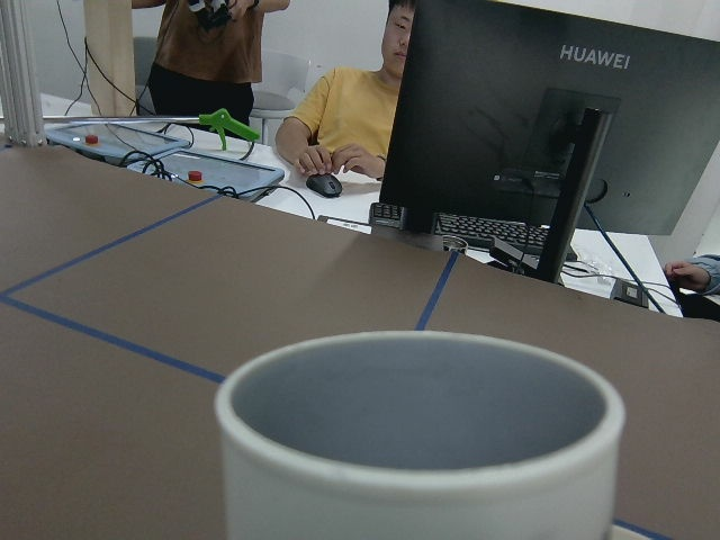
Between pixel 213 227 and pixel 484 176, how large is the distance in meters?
0.424

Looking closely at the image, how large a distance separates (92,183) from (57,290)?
0.342m

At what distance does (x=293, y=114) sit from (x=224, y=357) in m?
1.264

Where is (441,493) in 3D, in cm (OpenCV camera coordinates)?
(1.4, 3.8, 8.8)

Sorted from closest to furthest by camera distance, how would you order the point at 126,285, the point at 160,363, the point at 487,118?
the point at 160,363 → the point at 126,285 → the point at 487,118

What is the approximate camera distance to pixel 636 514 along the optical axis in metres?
0.394

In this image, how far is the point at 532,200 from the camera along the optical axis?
85.1cm

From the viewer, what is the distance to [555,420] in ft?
0.437

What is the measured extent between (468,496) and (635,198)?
0.916 metres

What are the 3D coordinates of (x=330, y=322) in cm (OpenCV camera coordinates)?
(-3.4, 6.0, 57.3)

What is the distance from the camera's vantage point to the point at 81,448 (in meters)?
0.376

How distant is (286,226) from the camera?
79.1cm

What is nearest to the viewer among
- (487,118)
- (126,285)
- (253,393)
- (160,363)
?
(253,393)

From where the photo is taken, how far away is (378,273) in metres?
0.692

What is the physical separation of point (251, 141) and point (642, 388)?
132.2cm

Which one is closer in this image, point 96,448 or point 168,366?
point 96,448

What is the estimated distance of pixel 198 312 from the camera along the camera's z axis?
555 millimetres

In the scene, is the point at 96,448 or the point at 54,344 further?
the point at 54,344

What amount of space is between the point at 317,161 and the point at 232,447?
1.204m

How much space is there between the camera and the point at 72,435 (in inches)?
15.11

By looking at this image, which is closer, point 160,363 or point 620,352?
point 160,363

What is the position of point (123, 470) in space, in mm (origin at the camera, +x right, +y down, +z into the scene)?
(-167, 142, 364)

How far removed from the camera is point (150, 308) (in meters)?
0.546
